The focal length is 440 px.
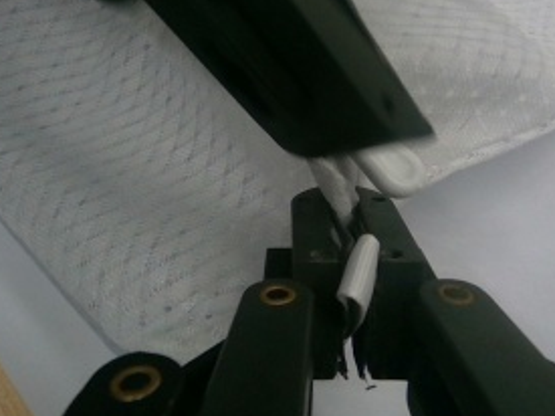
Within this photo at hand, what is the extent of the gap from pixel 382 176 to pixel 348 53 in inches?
1.01

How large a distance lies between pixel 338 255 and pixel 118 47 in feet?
0.435

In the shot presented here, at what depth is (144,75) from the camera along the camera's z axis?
0.166m

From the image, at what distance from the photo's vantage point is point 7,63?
167 mm

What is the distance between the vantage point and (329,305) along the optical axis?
77 millimetres

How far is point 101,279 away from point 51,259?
19 mm

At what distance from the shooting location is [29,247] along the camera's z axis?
0.151 metres

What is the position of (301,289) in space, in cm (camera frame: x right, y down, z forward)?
(0.4, 1.4, 7.3)

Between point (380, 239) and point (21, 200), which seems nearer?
point (380, 239)

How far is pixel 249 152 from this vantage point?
0.524 ft

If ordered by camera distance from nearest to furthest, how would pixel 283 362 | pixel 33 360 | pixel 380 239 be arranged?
pixel 283 362 → pixel 380 239 → pixel 33 360

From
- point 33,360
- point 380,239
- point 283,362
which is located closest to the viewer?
point 283,362

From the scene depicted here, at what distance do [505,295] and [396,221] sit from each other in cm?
9.2

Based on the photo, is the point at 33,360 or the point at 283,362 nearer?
the point at 283,362

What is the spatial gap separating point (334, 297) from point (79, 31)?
0.495 feet

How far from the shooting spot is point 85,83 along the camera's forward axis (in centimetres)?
16.5

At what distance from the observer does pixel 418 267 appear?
0.075 meters

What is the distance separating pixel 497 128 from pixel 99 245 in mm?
151

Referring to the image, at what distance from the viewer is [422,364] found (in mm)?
69

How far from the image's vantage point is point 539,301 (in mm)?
153

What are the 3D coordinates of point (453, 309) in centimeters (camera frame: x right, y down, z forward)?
(2.7, 1.6, 6.6)

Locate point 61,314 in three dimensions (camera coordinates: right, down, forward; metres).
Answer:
(-0.069, 0.034, 0.145)

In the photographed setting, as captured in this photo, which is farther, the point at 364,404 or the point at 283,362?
the point at 364,404
